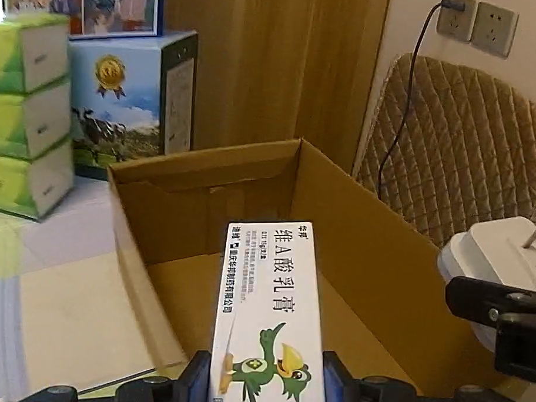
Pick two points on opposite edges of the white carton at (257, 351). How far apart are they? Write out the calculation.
True span: about 3.7 cm
Endpoints: (212, 351), (321, 351)
Span in pixels = 321 - 212 = 109 px
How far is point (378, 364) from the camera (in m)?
0.40
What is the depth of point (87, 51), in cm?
48.2
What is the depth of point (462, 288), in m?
0.18
